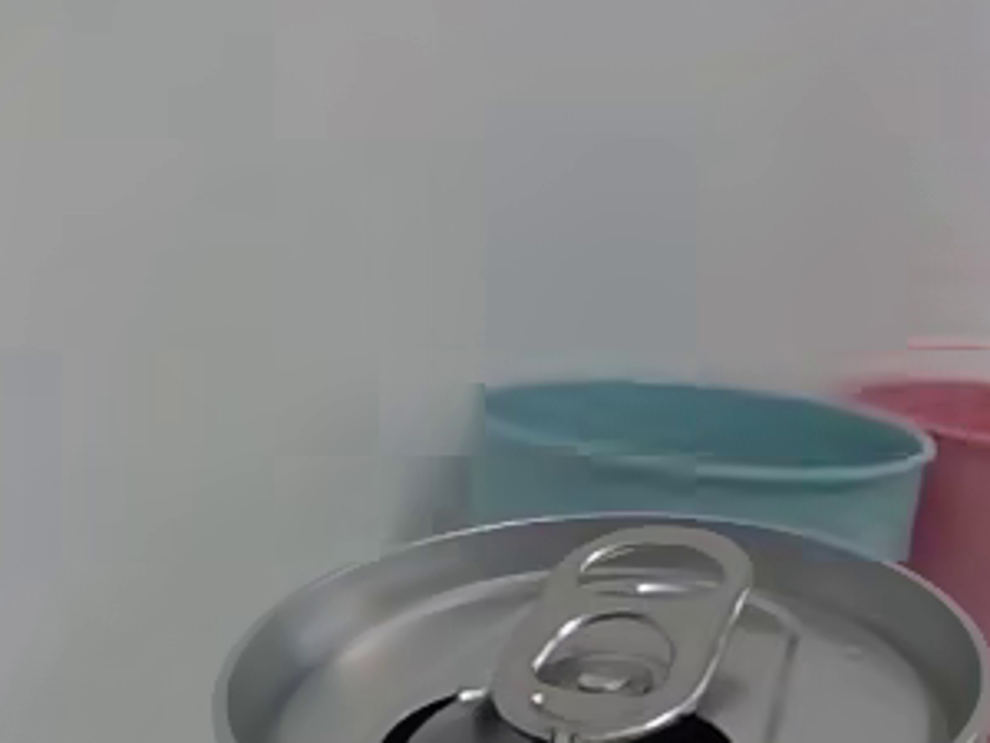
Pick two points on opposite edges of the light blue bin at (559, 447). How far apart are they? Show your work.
Real size ~ 14.6 cm
Edges: (475, 444), (919, 483)
Apparent size = sqrt((919 - 475)**2 + (483 - 444)**2) = 446 px
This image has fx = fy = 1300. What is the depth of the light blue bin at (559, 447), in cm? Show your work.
Depth = focal length * real size / apparent size = 1300 * 14.6 / 446 = 42.6 cm
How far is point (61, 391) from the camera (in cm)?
43.4
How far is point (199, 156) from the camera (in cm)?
43.3
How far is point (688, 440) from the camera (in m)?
0.526
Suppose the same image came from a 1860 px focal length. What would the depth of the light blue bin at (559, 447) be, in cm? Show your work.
Depth = focal length * real size / apparent size = 1860 * 14.6 / 446 = 60.9 cm
